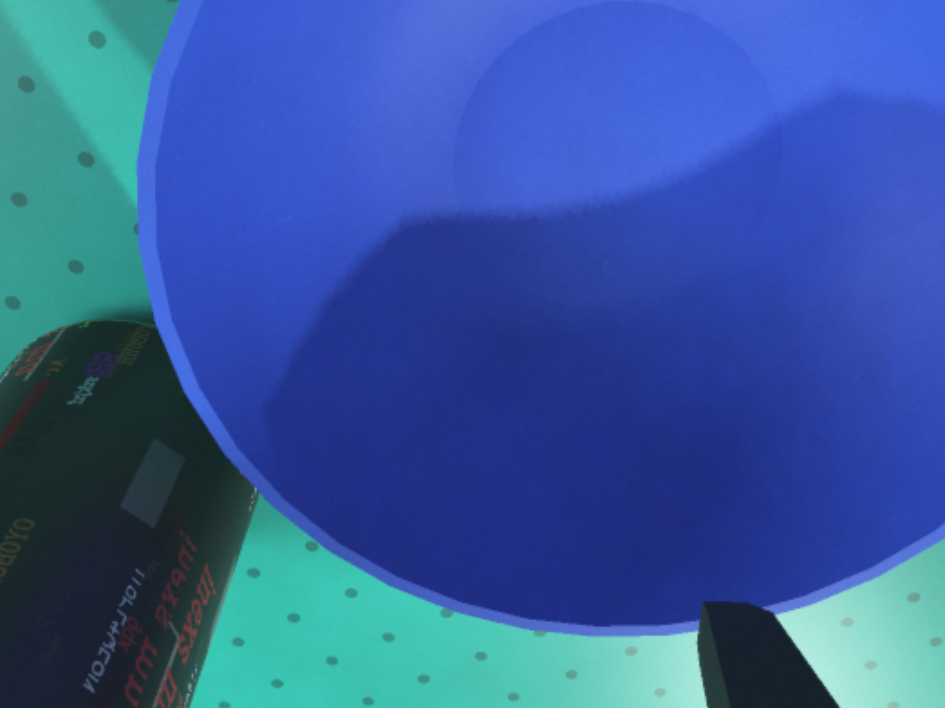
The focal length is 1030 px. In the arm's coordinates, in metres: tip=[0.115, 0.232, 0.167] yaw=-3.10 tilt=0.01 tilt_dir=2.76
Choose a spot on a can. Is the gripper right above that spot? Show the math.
Can: at (33, 562)
Where the gripper would land: (399, 82)
Error right in the picture ≈ -0.056 m
Error up in the picture ≈ -0.060 m
Picture right, in the arm's axes = (cos(yaw), sin(yaw)) = (cos(-3.10), sin(-3.10)) = (-0.999, -0.042)
Picture up, in the arm's axes = (-sin(yaw), cos(yaw)) = (0.042, -0.999)
Move = error right × picture right + error up × picture up = -0.056 × (-0.999, -0.042) + (-0.060) × (0.042, -0.999) = (0.053, 0.062) m
Target = tip + move = (0.115, 0.232) + (0.053, 0.062) = (0.168, 0.294) m
Distance to move = √(0.053² + 0.062²) = 0.082 m
Lined up (within 0.02 m)? 0.082 ≥ 0.02, so no
